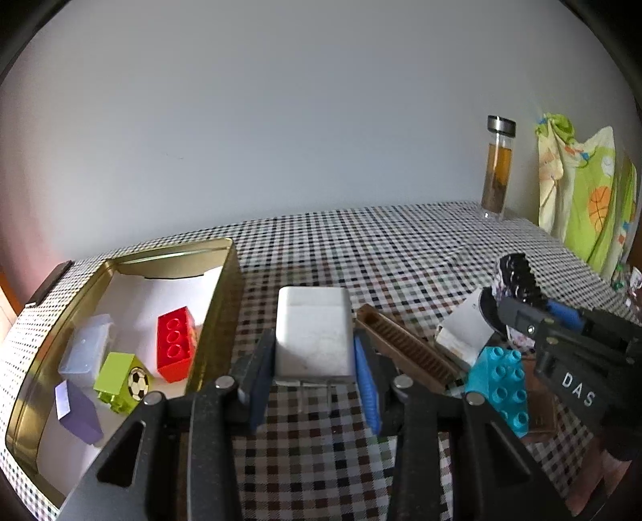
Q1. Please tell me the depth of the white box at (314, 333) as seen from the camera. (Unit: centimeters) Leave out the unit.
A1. 10.6

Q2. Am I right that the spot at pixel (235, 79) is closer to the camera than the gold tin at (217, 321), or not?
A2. Nope.

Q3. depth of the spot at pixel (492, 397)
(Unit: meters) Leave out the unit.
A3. 0.096

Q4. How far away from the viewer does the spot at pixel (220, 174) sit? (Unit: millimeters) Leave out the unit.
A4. 368

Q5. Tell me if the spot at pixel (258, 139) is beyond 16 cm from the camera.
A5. Yep.

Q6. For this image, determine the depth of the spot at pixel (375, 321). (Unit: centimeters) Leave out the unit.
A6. 19.3

